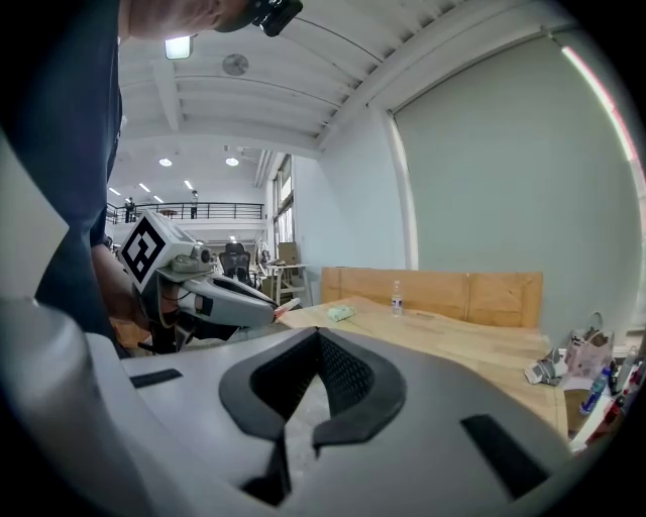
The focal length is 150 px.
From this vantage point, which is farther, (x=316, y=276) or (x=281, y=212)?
(x=281, y=212)

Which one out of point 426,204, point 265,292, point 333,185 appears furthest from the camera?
point 265,292

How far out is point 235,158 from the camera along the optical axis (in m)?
5.43

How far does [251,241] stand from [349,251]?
6373 millimetres

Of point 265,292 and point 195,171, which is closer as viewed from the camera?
point 265,292

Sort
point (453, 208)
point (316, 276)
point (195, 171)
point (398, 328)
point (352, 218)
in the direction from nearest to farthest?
point (398, 328)
point (453, 208)
point (352, 218)
point (316, 276)
point (195, 171)

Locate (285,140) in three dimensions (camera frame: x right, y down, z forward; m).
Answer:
(-0.562, -1.692, 1.907)

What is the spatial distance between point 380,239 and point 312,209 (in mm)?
1545

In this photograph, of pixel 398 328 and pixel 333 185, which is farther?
pixel 333 185

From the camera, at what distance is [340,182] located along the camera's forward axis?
6.043ft

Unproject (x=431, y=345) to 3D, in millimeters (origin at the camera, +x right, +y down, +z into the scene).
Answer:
(470, 393, 525)

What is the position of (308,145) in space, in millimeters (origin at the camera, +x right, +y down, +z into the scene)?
(-234, -1725, 2093)

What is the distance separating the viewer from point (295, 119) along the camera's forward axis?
175.9 cm

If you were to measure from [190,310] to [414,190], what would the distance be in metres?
1.56

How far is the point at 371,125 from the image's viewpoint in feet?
4.29

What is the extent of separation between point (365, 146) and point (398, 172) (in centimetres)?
54.0

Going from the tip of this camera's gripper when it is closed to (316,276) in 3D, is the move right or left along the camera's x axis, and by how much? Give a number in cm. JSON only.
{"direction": "left", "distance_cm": 10.2}

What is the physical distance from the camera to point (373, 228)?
4.623 feet

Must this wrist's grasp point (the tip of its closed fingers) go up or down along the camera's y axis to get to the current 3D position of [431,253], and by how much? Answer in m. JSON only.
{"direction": "up", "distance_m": 0.066}

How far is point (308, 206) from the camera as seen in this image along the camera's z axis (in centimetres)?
268.9

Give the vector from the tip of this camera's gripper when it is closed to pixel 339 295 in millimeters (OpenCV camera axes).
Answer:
(200, 417, 1658)

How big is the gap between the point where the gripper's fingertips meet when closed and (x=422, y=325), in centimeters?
89.5

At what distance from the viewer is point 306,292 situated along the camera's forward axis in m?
2.13

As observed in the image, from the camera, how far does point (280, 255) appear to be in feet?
9.78

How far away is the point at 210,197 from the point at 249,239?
263.5cm

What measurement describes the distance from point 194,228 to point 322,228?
636.2cm

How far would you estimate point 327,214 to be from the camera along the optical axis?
7.003 ft
